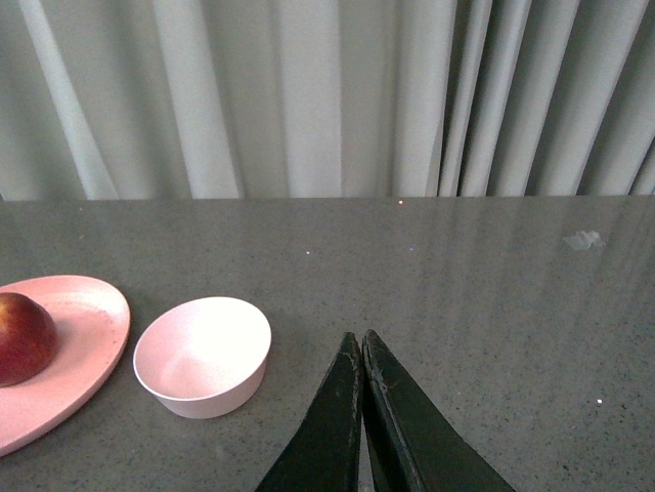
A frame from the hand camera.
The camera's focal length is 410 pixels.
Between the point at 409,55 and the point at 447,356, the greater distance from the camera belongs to the point at 409,55.
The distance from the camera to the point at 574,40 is 574 mm.
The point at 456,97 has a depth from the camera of 600 mm.
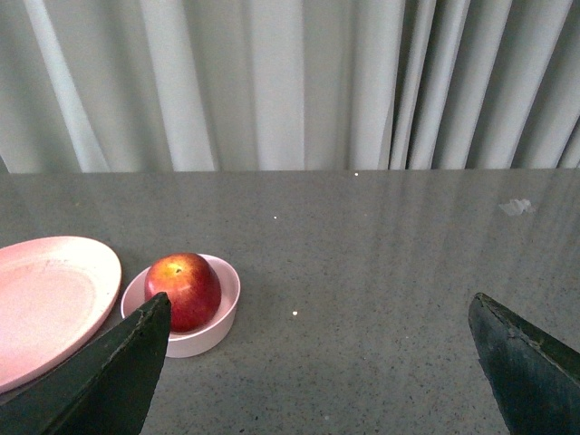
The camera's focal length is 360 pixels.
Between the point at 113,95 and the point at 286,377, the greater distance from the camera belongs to the point at 113,95.
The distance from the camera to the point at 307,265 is 476 mm.
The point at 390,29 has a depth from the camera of 552 mm.
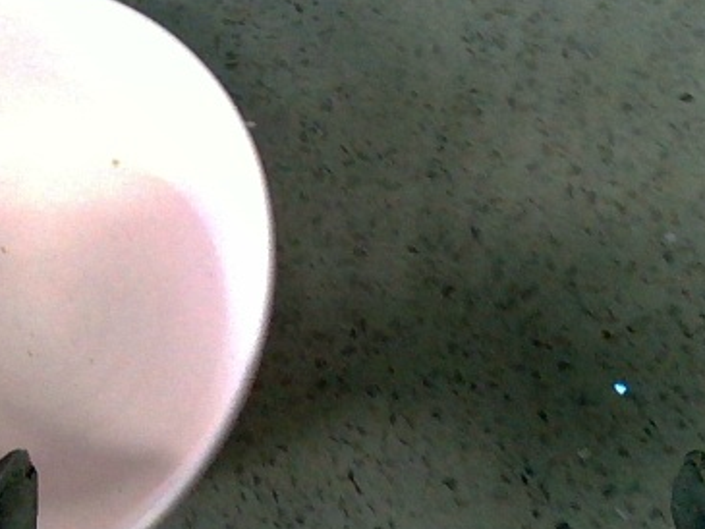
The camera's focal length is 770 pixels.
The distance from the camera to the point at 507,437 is 163 mm.
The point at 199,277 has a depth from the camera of 174 mm.
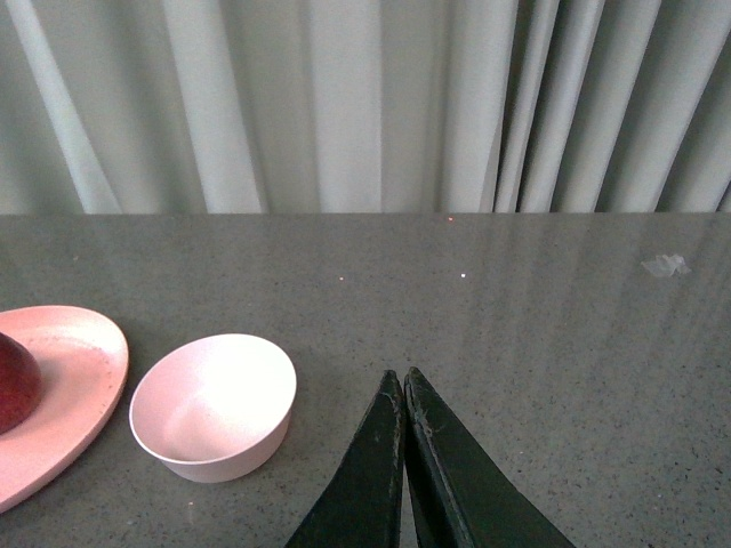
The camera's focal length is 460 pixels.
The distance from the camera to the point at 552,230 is 641 mm.
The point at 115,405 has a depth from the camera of 363 mm.
